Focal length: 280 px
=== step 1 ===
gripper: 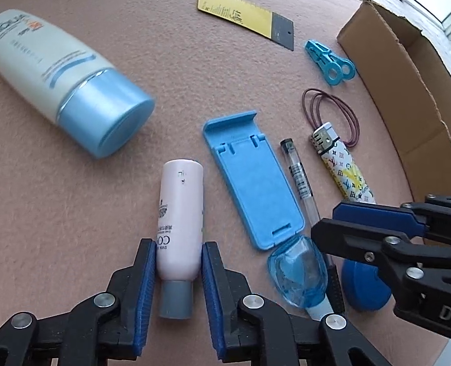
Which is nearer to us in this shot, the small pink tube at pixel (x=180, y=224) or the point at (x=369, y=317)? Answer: the small pink tube at pixel (x=180, y=224)
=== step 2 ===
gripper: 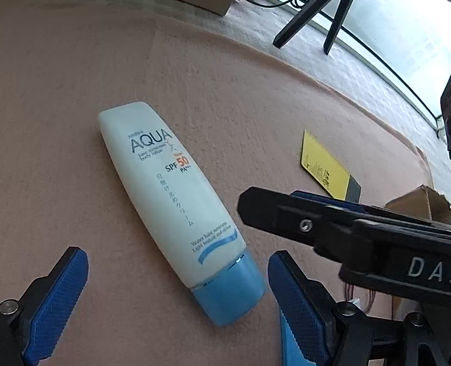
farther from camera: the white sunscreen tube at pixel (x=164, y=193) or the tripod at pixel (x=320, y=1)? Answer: the tripod
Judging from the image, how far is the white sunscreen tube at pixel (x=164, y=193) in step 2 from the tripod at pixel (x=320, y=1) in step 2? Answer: ~311 mm
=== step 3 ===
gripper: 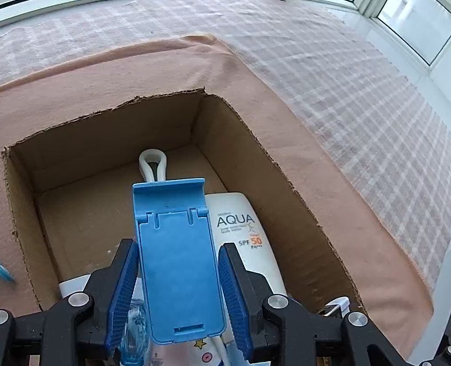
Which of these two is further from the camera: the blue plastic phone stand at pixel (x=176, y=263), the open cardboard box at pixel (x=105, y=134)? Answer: the open cardboard box
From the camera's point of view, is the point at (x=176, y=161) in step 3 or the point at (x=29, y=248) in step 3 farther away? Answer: the point at (x=176, y=161) in step 3
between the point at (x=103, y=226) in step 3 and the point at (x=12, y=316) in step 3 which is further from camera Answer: the point at (x=103, y=226) in step 3
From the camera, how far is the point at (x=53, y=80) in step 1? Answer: ~102 mm
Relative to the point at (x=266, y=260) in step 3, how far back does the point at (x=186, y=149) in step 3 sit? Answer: ~74 mm
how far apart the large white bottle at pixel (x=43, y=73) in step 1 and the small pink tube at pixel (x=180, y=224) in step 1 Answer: ~98 mm
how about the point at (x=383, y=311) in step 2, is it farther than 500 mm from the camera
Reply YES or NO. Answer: NO
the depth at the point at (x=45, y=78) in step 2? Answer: ~146 mm
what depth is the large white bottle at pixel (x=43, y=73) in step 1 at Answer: ~102 mm
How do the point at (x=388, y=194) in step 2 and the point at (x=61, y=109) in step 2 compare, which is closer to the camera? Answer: the point at (x=61, y=109) in step 2
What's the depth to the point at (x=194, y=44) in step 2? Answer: ~229 mm
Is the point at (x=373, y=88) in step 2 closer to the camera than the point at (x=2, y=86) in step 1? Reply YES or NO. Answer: NO
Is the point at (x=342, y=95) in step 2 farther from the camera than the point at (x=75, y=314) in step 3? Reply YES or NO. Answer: YES
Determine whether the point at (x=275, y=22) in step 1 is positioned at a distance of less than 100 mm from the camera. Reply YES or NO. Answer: NO
